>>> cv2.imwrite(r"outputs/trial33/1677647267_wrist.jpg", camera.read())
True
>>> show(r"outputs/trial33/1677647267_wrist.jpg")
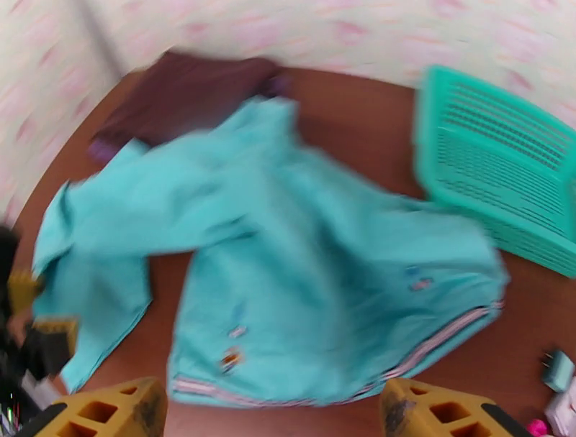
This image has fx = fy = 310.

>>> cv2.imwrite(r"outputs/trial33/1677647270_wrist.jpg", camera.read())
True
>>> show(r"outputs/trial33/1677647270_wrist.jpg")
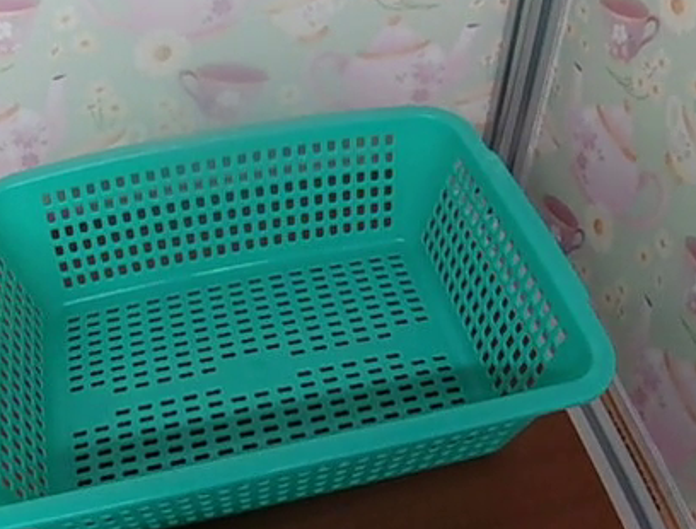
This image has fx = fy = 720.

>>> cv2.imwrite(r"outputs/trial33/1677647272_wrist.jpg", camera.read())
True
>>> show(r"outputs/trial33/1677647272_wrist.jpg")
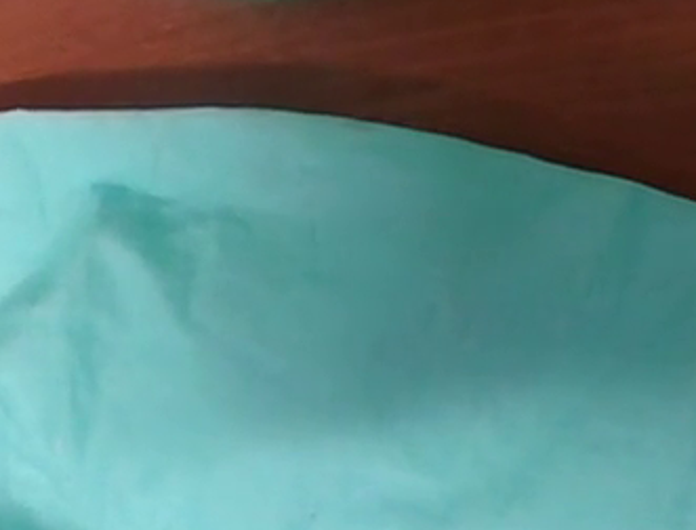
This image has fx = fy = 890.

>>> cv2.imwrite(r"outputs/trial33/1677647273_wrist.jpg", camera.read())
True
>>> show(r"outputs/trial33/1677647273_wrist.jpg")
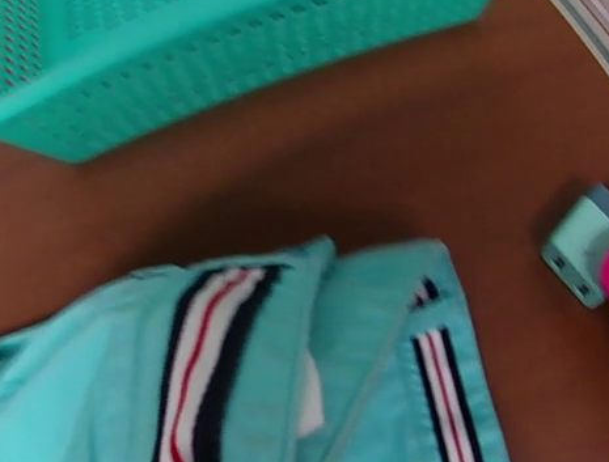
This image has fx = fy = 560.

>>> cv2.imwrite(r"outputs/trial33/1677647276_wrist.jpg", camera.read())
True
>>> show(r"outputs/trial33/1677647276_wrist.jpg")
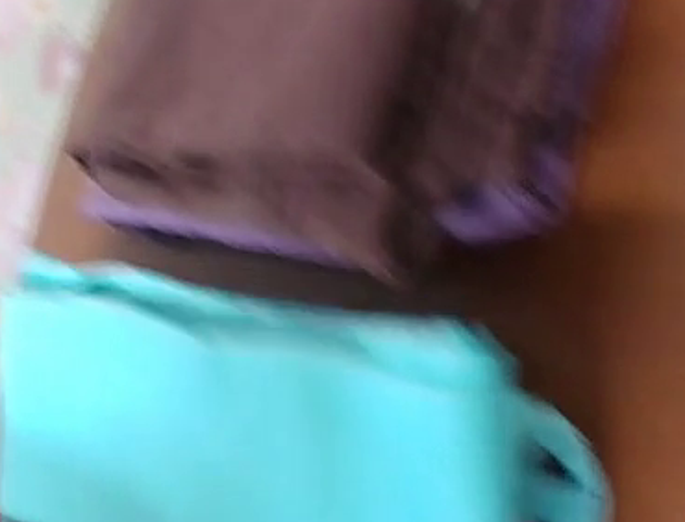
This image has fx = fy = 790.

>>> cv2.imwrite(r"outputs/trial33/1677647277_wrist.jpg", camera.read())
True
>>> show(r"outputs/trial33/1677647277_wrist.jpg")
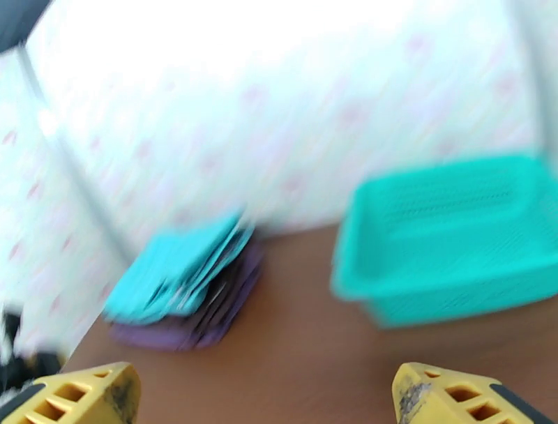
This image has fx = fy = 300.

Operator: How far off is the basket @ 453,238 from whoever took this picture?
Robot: Roughly 38.9 cm.
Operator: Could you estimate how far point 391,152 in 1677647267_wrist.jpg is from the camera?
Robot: Around 40.0 cm.
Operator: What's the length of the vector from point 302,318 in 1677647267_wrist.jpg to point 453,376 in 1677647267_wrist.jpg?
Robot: I'd say 18.2 cm.
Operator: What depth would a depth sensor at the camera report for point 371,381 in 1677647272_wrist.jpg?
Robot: Depth: 16.5 cm.
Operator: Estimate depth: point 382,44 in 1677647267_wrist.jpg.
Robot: 42.2 cm.
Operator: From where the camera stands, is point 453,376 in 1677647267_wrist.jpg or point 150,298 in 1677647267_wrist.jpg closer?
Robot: Point 453,376 in 1677647267_wrist.jpg is the nearer one.
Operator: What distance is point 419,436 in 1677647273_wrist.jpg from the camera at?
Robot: 22.7 cm, roughly.
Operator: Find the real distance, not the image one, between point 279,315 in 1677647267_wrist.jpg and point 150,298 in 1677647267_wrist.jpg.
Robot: It's about 16.8 cm.
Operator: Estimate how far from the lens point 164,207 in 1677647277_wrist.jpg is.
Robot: Its depth is about 73.6 cm.
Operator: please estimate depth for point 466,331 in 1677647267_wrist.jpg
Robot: I'd estimate 27.0 cm.
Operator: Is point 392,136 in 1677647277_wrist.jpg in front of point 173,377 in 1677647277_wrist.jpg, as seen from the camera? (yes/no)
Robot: no
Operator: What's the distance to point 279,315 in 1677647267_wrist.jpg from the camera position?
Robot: Close to 28.7 cm.
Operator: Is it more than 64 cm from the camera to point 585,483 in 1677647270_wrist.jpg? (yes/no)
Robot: no
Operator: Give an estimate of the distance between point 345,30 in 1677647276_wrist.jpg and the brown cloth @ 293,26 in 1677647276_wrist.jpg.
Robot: Estimated: 3.8 cm.
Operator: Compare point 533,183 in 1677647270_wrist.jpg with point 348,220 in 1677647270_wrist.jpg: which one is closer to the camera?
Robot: It looks like point 348,220 in 1677647270_wrist.jpg is nearer.
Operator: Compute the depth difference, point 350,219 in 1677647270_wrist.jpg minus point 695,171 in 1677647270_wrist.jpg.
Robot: Just about 11.7 cm.
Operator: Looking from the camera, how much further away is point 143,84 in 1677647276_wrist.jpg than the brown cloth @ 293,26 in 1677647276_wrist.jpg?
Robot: Something like 12.9 cm.
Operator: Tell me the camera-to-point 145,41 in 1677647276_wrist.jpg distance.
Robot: Estimated at 39.2 cm.
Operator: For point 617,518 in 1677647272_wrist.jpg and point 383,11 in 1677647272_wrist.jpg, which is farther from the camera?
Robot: Point 383,11 in 1677647272_wrist.jpg is deeper.
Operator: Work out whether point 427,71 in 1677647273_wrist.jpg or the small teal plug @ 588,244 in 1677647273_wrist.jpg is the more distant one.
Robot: That would be point 427,71 in 1677647273_wrist.jpg.
